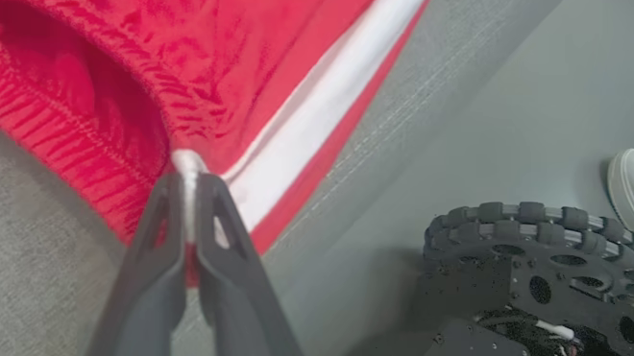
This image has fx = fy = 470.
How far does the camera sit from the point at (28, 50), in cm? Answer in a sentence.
The point at (28, 50) lies at roughly 11.8 cm from the camera.
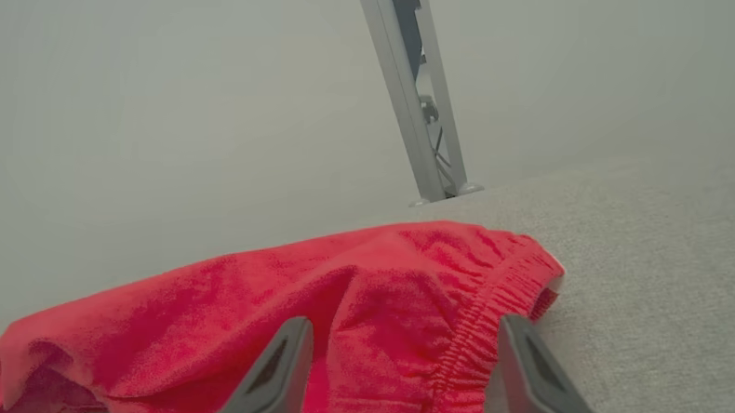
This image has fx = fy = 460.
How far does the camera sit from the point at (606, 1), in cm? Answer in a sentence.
The point at (606, 1) lies at roughly 50.2 cm from the camera.
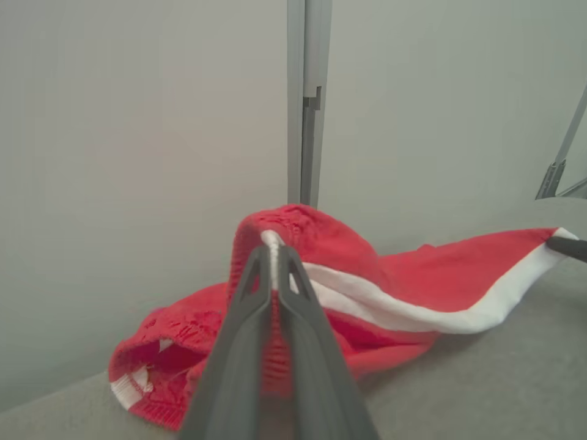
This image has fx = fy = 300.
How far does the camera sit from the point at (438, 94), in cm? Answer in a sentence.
The point at (438, 94) lies at roughly 57.1 cm from the camera.
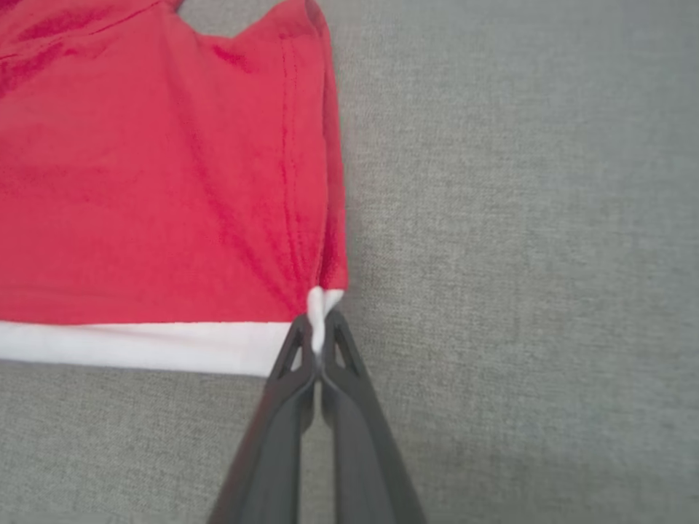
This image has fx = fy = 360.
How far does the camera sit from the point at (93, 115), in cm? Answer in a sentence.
The point at (93, 115) lies at roughly 16.0 cm from the camera.
